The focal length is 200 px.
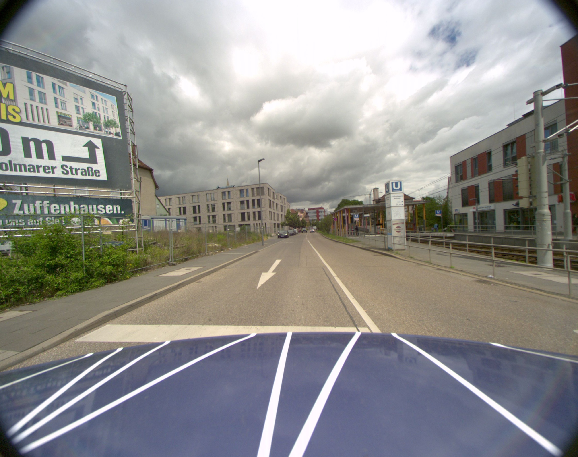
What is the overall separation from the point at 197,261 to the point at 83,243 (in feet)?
16.5

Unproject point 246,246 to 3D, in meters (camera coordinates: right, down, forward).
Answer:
(-4.19, 1.53, 19.37)

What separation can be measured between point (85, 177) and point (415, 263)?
13.6 m

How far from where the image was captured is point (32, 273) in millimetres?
4579

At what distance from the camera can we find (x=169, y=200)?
6595 cm

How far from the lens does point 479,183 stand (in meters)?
28.2

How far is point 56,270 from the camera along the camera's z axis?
5.00m

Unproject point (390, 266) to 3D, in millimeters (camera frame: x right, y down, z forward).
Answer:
(4332, 1527, 8797)

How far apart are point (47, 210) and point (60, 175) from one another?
4.07ft

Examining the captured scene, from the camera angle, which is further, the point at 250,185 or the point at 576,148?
the point at 250,185

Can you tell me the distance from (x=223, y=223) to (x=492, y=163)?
57.5 metres

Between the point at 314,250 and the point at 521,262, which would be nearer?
the point at 521,262

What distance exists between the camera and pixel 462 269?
25.4ft

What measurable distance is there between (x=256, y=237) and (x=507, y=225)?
30.6 meters

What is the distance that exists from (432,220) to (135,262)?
5952cm

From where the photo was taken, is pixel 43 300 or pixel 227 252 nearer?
pixel 43 300

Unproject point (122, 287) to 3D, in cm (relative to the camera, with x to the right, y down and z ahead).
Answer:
(-495, 168, 598)

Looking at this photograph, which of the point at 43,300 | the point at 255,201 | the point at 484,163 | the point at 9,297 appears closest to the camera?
the point at 9,297

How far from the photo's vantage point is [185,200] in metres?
64.3

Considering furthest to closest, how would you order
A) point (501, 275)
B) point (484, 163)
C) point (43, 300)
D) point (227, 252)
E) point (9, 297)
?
point (484, 163)
point (227, 252)
point (501, 275)
point (43, 300)
point (9, 297)

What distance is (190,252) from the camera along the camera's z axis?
1117 cm

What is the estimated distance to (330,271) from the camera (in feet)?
26.0

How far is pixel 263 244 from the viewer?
22298 mm
